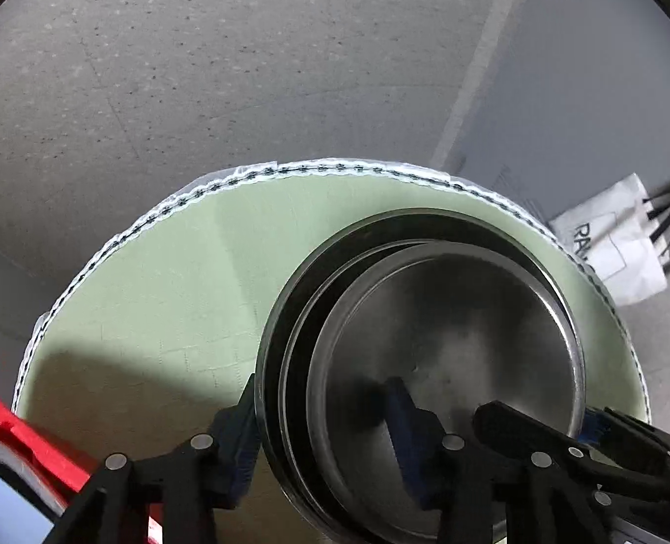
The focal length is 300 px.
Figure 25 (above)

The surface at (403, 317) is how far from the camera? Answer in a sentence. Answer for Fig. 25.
It's roughly 0.126 m from the lens.

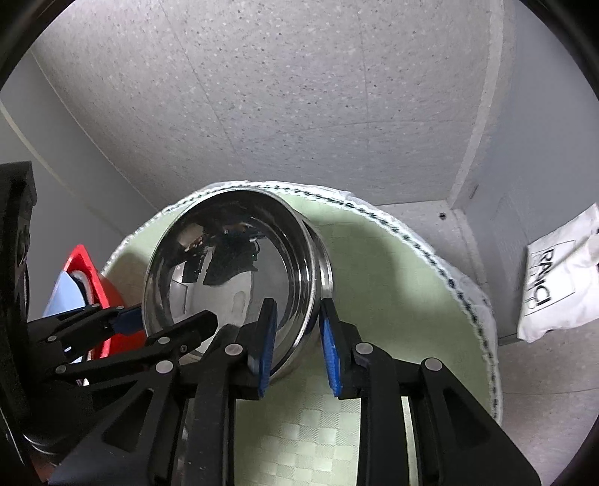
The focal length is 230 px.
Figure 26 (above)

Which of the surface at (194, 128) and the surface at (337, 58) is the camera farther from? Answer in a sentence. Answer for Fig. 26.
The surface at (194, 128) is the farther one.

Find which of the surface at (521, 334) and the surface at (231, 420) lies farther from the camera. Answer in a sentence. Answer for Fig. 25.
The farther one is the surface at (521, 334).

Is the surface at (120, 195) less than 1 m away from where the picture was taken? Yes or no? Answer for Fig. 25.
yes

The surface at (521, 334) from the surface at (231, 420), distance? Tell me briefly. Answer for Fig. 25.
Roughly 0.139 m.

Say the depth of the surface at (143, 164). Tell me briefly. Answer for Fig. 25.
Around 0.618 m.

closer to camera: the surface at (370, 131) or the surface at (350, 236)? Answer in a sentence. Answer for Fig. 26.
It's the surface at (350, 236).

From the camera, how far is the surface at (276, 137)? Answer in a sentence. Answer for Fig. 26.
I'd say 0.870 m.

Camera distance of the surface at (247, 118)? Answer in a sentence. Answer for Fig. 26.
It's roughly 0.782 m from the lens.

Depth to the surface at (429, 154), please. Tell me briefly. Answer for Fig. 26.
Estimated at 0.875 m.

